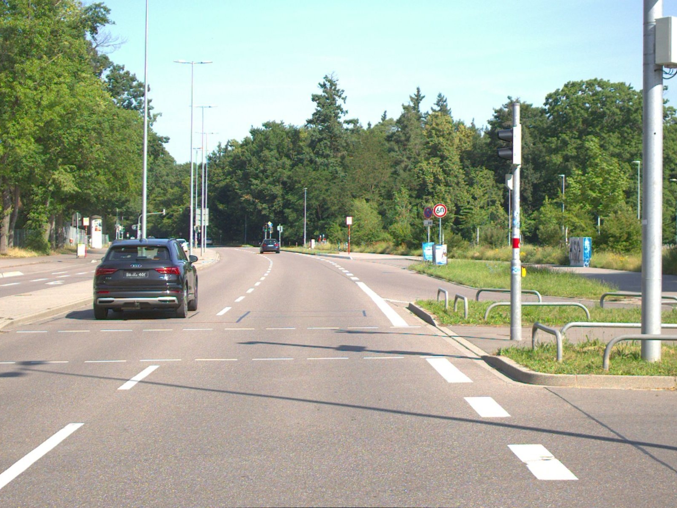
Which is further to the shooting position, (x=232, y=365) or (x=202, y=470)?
(x=232, y=365)

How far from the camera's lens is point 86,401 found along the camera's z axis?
13538mm

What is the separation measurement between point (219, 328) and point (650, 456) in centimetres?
1537

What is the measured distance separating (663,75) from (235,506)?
372 inches

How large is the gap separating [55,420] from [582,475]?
4.75 m

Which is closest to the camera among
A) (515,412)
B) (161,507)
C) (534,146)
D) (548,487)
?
(161,507)

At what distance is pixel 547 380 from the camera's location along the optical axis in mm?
14657

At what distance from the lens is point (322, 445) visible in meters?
10.6

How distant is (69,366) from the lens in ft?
57.7

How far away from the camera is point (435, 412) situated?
486 inches

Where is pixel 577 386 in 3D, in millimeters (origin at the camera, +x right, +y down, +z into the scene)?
(2380, 1306, 14453)

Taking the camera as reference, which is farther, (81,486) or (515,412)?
(515,412)

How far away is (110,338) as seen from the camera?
22580 mm

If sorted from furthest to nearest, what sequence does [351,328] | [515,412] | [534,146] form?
[351,328], [534,146], [515,412]

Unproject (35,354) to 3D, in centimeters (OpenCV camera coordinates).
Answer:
(-410, 135, 1962)

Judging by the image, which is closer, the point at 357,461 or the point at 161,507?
the point at 161,507

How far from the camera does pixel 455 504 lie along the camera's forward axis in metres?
8.23

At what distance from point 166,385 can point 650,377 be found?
493 centimetres

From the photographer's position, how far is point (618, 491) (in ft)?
28.3

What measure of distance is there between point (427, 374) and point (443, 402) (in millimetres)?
2956

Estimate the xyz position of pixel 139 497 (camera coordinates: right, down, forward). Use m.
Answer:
(-1.16, 1.41, 8.48)

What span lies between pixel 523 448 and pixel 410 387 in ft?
13.4

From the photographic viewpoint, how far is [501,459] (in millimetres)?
9846
